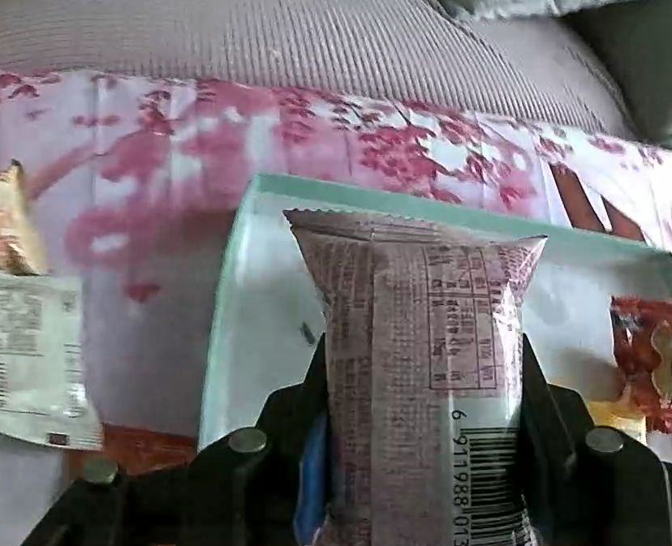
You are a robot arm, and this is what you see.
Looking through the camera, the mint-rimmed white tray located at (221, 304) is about 0.209 metres away.
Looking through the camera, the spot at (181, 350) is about 0.224 metres away.
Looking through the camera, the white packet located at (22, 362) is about 0.174 metres away.
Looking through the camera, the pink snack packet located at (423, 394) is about 0.091 metres away.
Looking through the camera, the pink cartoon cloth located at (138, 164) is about 0.273 metres away.
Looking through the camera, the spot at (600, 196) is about 0.358 metres away.
